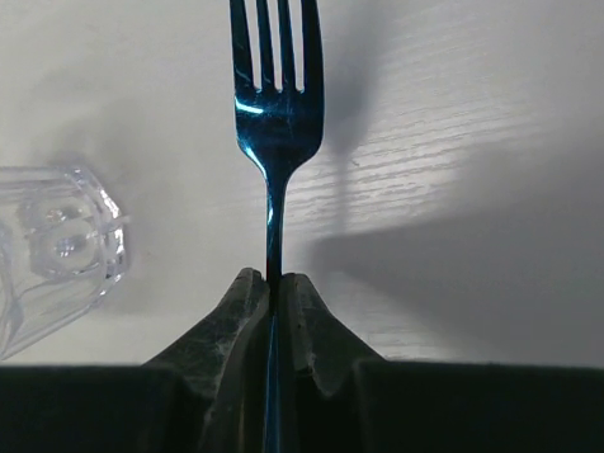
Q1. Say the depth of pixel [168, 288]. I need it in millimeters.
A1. 203 mm

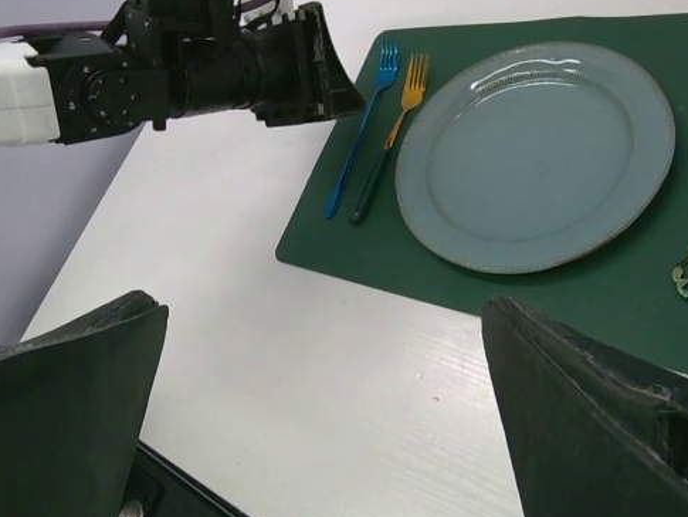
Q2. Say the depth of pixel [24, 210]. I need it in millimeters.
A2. 739 mm

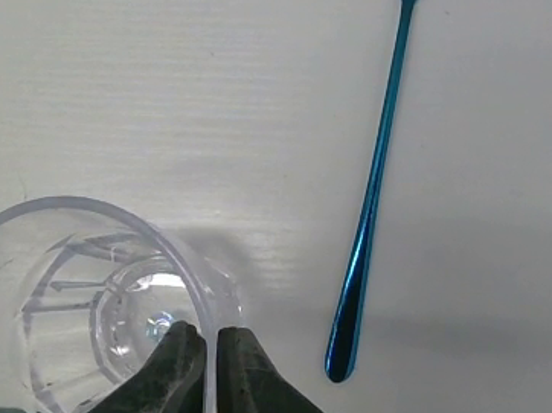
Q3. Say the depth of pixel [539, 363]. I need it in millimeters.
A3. 239 mm

